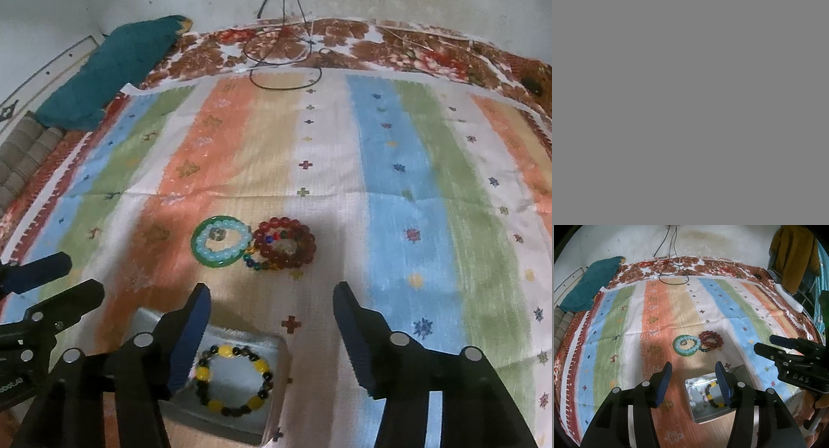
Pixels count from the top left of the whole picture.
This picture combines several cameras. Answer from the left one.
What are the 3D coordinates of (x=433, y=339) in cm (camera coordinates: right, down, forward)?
(16.1, 11.7, 21.4)

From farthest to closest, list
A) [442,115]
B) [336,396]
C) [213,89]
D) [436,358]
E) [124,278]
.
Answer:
[213,89] > [442,115] > [124,278] > [336,396] > [436,358]

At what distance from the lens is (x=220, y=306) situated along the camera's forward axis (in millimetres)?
271

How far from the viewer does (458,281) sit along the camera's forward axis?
24.6cm

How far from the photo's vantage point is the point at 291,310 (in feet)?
0.855

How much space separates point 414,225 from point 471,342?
159 mm

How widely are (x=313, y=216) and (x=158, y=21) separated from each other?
1.026 meters

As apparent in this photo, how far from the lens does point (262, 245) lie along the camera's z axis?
0.309 meters

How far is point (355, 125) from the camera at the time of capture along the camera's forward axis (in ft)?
1.381

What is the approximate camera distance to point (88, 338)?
0.799 ft

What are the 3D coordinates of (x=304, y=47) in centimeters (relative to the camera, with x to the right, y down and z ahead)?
(8.3, -52.4, 64.9)

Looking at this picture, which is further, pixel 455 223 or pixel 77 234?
pixel 77 234

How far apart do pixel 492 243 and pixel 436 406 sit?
221mm

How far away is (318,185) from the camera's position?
350 mm

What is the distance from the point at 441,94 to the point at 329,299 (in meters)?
0.563

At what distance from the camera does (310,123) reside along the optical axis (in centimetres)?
43.7

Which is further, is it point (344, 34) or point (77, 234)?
point (344, 34)
